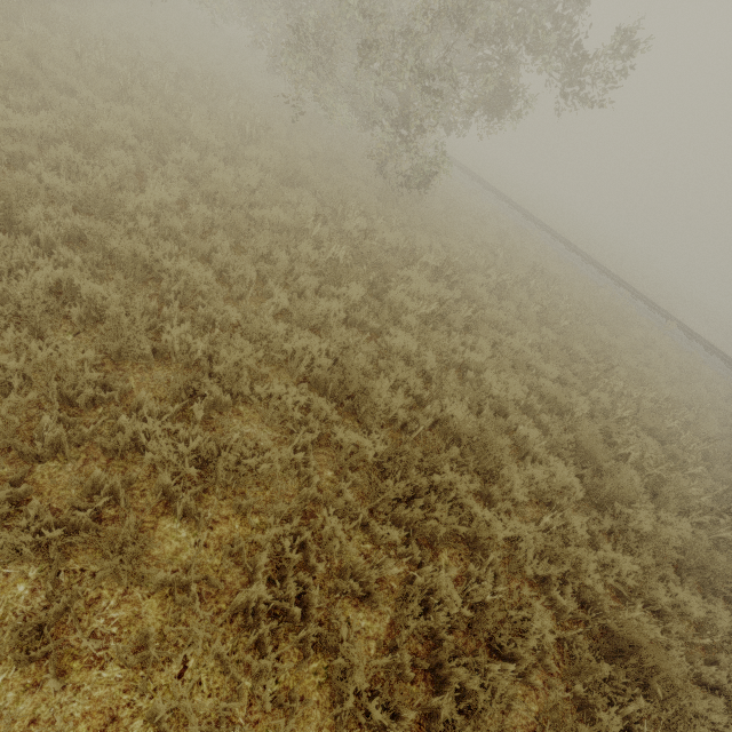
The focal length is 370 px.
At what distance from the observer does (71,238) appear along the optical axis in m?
4.95

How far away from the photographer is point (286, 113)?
14.3m

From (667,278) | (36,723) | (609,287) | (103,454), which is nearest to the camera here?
(36,723)

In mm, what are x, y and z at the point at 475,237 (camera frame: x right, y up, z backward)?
(4232, 4985, -14180)

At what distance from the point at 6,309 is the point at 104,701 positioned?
3688mm

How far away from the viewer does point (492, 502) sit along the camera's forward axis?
5.09 metres

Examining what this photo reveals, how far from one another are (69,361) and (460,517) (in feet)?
14.8

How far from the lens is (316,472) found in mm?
4047

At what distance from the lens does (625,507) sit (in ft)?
21.0

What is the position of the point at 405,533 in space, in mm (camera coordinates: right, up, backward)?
(419, -1781, -3891)

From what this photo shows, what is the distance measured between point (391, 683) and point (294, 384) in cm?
340

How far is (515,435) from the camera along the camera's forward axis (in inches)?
252

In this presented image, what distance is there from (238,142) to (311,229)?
3938 millimetres

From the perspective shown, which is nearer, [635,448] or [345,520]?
[345,520]

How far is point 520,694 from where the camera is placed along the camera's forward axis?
3.63m

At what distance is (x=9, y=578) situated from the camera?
2.60 m

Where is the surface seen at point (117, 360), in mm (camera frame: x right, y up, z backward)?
(-2804, 58, -4125)

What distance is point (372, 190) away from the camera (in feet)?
40.6

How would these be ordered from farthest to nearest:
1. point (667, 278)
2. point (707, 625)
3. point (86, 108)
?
point (667, 278) > point (86, 108) > point (707, 625)

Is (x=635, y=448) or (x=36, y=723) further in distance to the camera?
(x=635, y=448)

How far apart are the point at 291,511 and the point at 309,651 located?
1.23 meters

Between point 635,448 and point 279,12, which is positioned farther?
point 279,12

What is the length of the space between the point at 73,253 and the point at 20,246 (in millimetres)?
535
